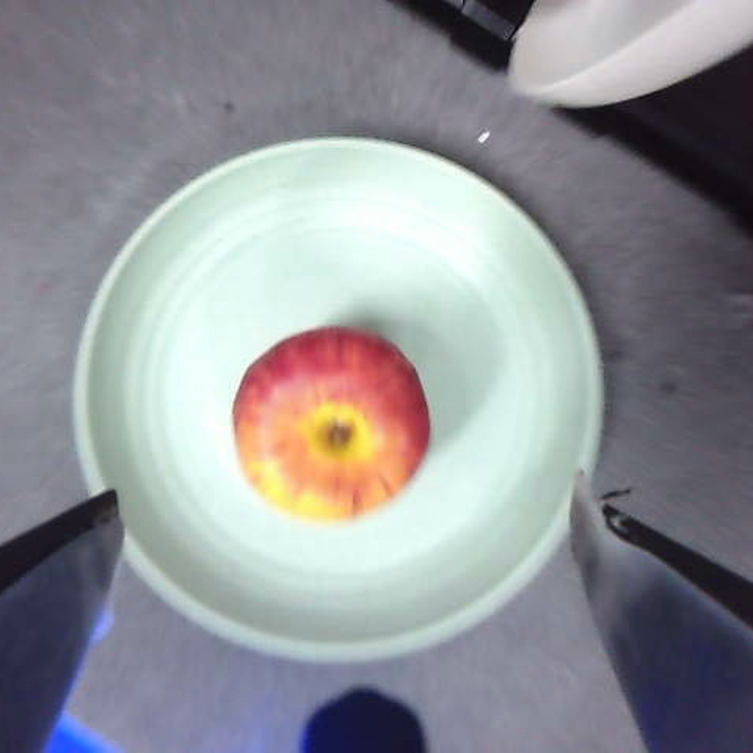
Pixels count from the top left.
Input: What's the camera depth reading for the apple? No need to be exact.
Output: 229 mm
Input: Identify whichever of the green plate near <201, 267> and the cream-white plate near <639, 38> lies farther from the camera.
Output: the green plate
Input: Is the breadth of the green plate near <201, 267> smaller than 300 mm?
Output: yes
